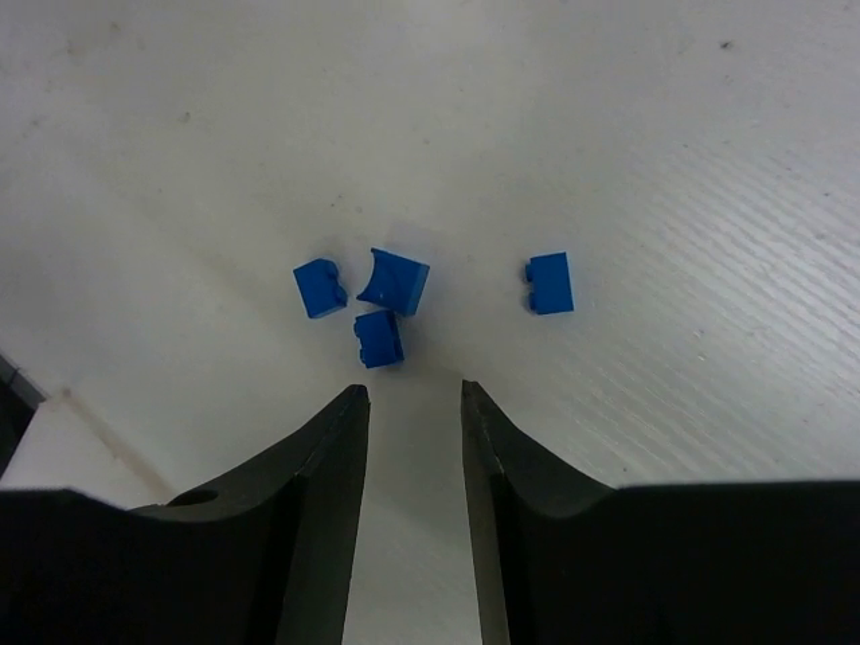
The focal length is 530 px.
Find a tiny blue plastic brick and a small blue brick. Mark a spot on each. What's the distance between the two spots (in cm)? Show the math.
Tiny blue plastic brick: pixel (398, 278), depth ≈ 15.4 cm
Small blue brick: pixel (547, 272), depth ≈ 14.2 cm
Difference across the image ≈ 4.1 cm
Depth difference = 15.4 − 14.2 = 1.2 cm
Straight-line distance = √(difference across the image² + depth difference²) = √(4.1² + 1.2²) = 4.3 cm
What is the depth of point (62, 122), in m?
0.19
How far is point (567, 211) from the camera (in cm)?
14.6
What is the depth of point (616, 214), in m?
0.14
